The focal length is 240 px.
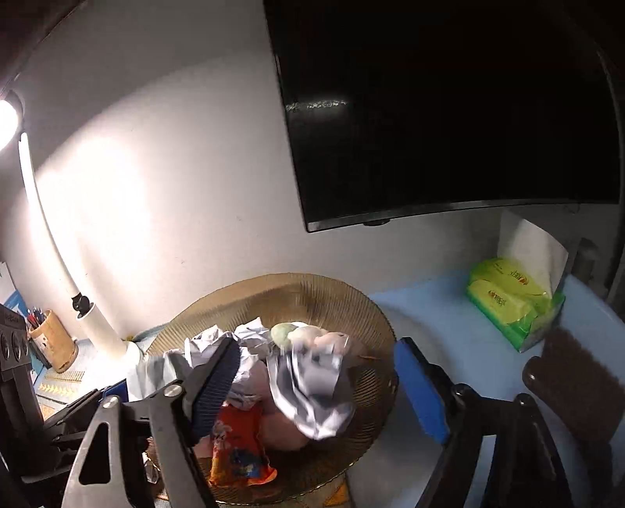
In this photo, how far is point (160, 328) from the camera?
1.160ft

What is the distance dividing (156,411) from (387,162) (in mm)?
206

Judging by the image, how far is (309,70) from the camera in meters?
0.13

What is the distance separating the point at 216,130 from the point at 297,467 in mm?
344

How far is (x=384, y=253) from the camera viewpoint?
336mm

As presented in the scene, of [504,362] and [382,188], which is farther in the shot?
[504,362]

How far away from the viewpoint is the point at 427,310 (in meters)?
0.32

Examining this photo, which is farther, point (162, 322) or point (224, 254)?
point (162, 322)

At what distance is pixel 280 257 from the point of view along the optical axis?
12.60 inches

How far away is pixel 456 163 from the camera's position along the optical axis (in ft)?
0.56

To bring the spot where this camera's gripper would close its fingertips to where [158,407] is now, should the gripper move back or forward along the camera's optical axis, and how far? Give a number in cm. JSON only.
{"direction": "back", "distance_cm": 7.2}

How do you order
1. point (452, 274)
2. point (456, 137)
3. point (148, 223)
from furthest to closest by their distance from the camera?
point (452, 274) → point (148, 223) → point (456, 137)

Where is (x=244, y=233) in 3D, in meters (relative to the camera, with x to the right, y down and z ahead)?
(-0.091, -0.056, 0.297)

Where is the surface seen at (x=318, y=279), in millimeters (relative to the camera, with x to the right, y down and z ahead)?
(3, 3, 295)

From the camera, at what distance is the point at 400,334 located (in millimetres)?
291

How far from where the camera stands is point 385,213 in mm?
193

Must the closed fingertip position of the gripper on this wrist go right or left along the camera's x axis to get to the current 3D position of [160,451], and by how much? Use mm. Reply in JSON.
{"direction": "left", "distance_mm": 42}

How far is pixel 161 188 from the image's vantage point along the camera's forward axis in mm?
248

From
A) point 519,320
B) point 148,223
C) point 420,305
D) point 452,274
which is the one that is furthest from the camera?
point 452,274

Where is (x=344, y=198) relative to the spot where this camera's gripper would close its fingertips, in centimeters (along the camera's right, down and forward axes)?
(2.2, -9.9, 5.4)

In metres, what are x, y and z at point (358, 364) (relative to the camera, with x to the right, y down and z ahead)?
(0.039, 0.080, 0.208)

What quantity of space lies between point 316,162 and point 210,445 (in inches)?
9.43

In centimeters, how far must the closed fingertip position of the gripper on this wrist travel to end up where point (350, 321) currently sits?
13.0

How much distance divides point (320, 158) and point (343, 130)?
29mm

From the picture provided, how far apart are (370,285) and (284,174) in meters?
0.20

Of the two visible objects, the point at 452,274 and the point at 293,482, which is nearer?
the point at 293,482

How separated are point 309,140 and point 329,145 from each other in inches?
0.60
